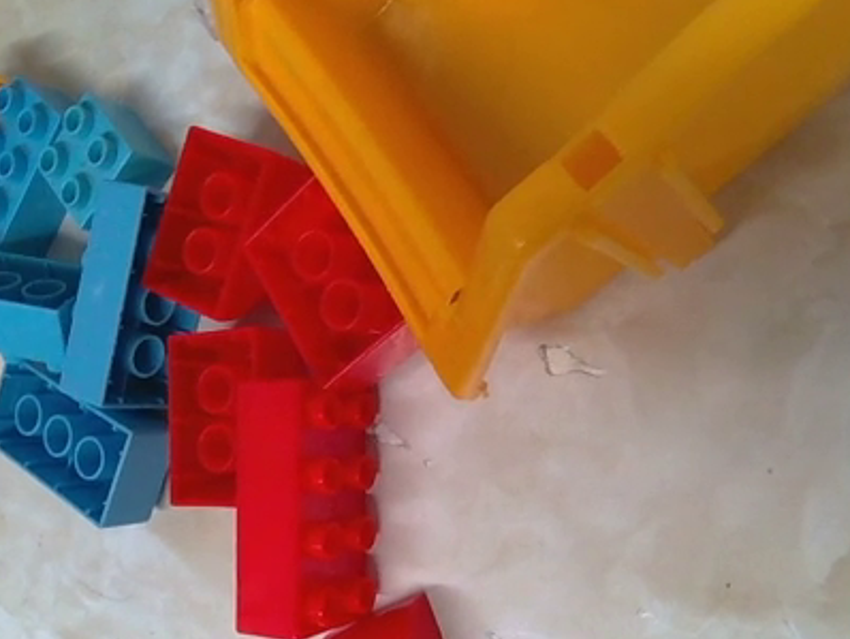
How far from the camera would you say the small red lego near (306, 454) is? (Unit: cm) Around 20.5 centimeters.
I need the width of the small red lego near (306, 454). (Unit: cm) Around 3.6 centimeters.
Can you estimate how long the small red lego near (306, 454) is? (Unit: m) Around 0.063 meters.
